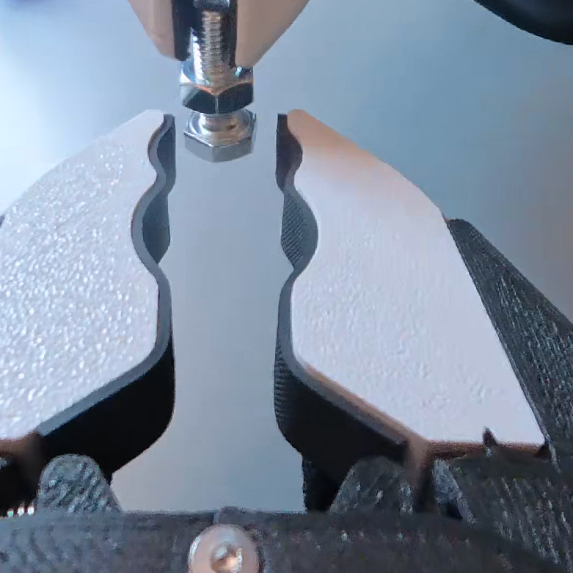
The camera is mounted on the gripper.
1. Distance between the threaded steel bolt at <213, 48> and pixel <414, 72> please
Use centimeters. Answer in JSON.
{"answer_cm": 17.5}
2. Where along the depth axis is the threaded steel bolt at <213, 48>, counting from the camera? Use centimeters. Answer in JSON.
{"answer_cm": 11.2}
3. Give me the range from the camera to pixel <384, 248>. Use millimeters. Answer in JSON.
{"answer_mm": 92}
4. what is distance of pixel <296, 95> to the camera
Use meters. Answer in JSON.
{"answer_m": 0.255}
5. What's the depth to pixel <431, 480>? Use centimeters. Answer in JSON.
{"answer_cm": 7.1}
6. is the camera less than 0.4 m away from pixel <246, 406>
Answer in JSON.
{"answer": true}
